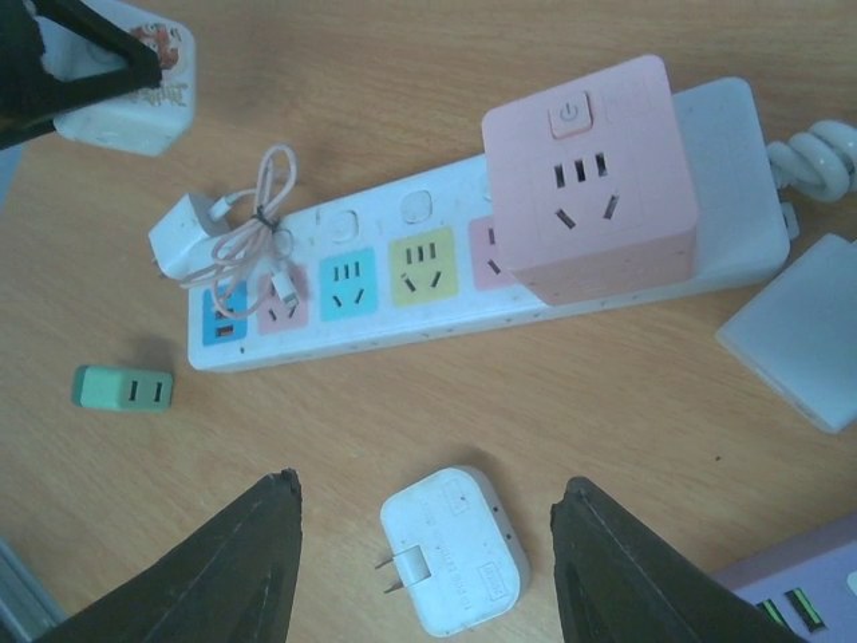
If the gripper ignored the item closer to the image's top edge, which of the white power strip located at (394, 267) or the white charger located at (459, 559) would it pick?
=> the white charger
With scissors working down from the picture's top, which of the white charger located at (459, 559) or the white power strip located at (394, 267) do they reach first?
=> the white power strip
